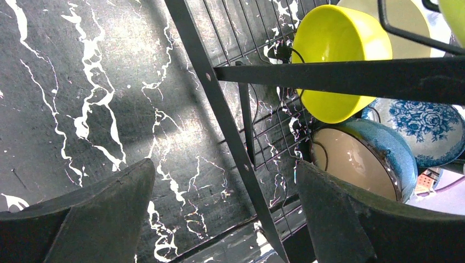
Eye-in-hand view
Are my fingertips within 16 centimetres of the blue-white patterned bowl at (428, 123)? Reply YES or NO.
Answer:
NO.
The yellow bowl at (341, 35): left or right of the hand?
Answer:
Right.
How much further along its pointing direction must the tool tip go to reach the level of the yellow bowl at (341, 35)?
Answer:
~6.2 inches.
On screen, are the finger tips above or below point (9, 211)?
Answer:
Above.
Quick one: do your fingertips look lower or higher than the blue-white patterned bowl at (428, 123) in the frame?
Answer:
Lower.
